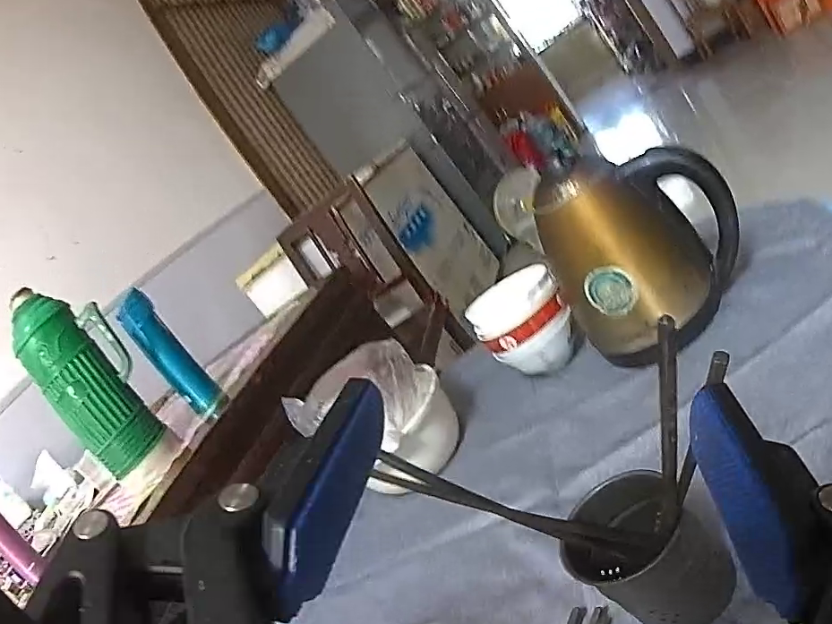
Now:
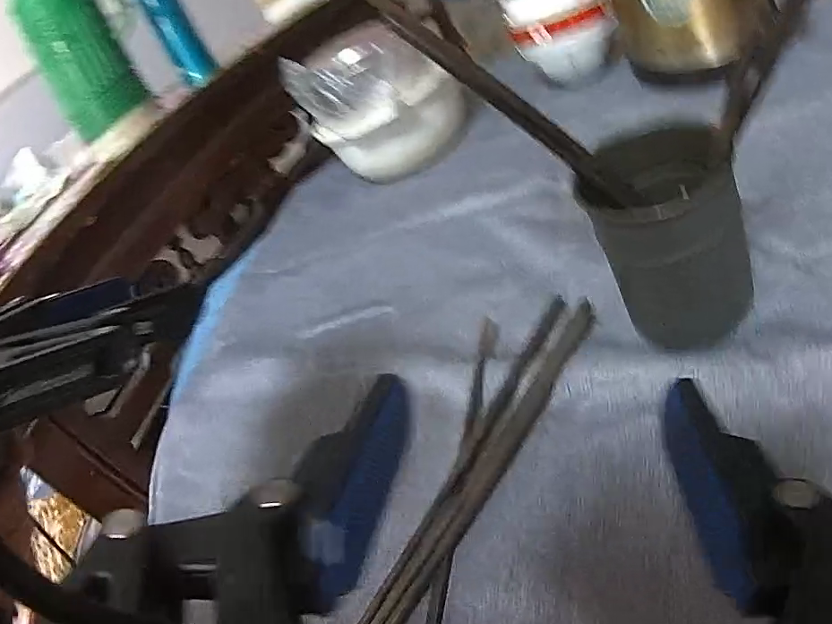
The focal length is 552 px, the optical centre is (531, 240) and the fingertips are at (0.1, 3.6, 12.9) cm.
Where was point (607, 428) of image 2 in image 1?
out of view
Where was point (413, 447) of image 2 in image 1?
out of view
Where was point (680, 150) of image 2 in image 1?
[644, 490]
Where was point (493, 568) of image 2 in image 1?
out of view
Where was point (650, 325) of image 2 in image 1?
out of view
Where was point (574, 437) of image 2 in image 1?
out of view
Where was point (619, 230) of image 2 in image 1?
[607, 585]
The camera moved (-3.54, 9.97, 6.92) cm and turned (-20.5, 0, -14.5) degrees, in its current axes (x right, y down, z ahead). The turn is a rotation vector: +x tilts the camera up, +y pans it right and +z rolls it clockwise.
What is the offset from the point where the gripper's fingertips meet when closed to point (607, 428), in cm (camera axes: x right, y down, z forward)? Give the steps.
Same point in image 1: out of view, so can't triangulate
Depth: about 27.1 cm
Right of the camera: about 3.9 cm
Down from the camera: about 9.7 cm
Offset = (right, down, depth) - fingertips = (3.9, 9.7, 27.1) - (0.1, 3.6, 12.9) = (3.8, 6.1, 14.2) cm
Is that point where the fingertips would close? no
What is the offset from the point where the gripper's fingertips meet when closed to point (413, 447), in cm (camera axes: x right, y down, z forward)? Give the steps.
Same point in image 1: out of view, so can't triangulate
Depth: about 30.7 cm
Right of the camera: about -7.0 cm
Down from the camera: about 12.3 cm
Offset = (right, down, depth) - fingertips = (-7.0, 12.3, 30.7) - (0.1, 3.6, 12.9) = (-7.1, 8.7, 17.8) cm
Is that point where the fingertips would close? no
